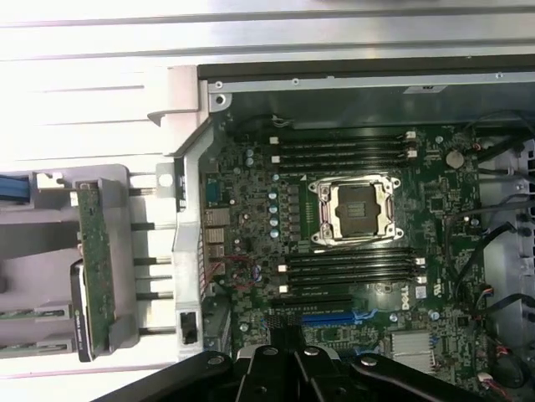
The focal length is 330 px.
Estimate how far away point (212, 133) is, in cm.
22.8
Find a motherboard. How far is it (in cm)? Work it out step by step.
Pixel: (323, 234)
Edge pixels: (342, 129), (344, 358)
Span in pixels = sqrt((344 - 342)^2 + (358 - 129)^2) = 229 px
Physical span ≈ 25.3 cm
Distance = focal length * physical span / span in pixels = 330 * 25.3 / 229 = 36.5 cm
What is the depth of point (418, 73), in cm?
21.7
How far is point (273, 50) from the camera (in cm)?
38.4
